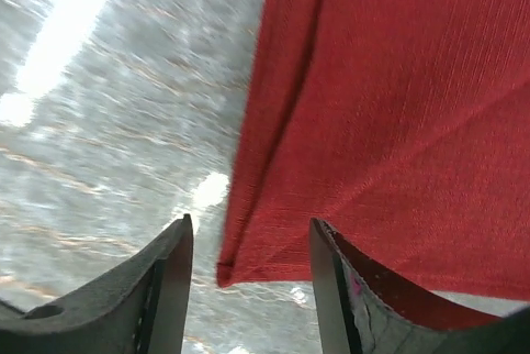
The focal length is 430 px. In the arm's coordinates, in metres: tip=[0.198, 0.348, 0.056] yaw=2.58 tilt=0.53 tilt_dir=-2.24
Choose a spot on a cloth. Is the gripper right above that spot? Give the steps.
Cloth: pixel (427, 111)
Going straight down, the gripper lands at: (245, 185)
Error right in the picture ≈ 0.076 m
Error up in the picture ≈ 0.031 m
Picture right, in the arm's axes = (cos(yaw), sin(yaw)) = (cos(2.58), sin(2.58)) = (-0.846, 0.533)
Picture up, in the arm's axes = (-sin(yaw), cos(yaw)) = (-0.533, -0.846)
Move = error right × picture right + error up × picture up = 0.076 × (-0.846, 0.533) + 0.031 × (-0.533, -0.846) = (-0.081, 0.014) m
New position = tip + move = (0.198, 0.348) + (-0.081, 0.014) = (0.117, 0.362) m
Length of the move = √((-0.081)² + 0.014²) = 0.082 m
Lined up (within 0.02 m)? 0.082 ≥ 0.02, so no
